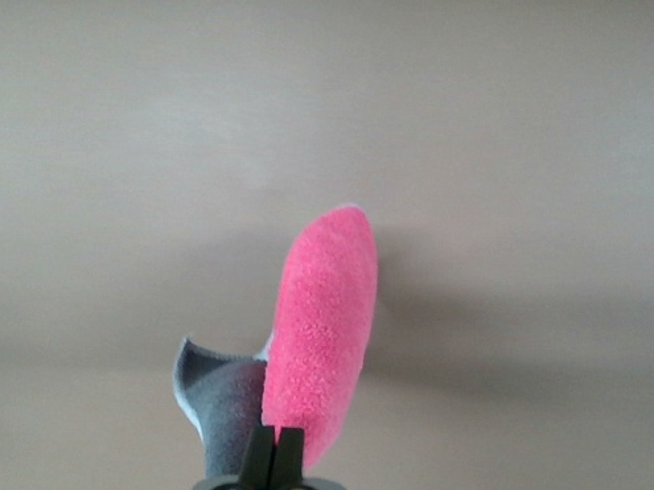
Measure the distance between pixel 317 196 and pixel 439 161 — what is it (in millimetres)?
113

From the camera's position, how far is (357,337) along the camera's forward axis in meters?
0.20

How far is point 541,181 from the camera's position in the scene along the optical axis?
45.9 centimetres

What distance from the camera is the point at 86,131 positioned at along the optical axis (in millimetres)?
488

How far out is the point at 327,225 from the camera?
0.24 metres

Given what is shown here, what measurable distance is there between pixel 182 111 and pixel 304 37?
13.0 cm

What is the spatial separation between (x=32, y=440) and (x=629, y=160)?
0.64 metres

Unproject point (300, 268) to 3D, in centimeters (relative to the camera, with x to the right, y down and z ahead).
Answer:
(-1.1, 1.0, 21.0)

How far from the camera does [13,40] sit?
487 mm

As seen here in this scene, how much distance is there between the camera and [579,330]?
46.6cm

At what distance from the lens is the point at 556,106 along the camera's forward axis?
0.45 m

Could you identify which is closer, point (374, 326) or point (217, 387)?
point (217, 387)

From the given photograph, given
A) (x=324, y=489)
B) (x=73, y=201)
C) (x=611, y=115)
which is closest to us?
(x=324, y=489)

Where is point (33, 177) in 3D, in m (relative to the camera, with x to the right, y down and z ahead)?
(-0.289, -0.066, 0.496)

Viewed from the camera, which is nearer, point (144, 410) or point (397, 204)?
point (397, 204)

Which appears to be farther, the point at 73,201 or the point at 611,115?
the point at 73,201

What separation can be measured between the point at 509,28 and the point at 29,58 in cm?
44.3

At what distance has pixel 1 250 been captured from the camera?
0.51 meters

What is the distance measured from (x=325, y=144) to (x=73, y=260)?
27.4cm

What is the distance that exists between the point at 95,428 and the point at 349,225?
42.0 centimetres

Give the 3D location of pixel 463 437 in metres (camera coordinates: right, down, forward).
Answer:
(0.130, 0.185, 0.482)

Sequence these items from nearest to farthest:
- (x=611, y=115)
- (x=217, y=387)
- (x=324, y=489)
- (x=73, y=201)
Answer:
(x=324, y=489)
(x=217, y=387)
(x=611, y=115)
(x=73, y=201)

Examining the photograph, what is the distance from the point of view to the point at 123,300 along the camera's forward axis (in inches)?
19.62
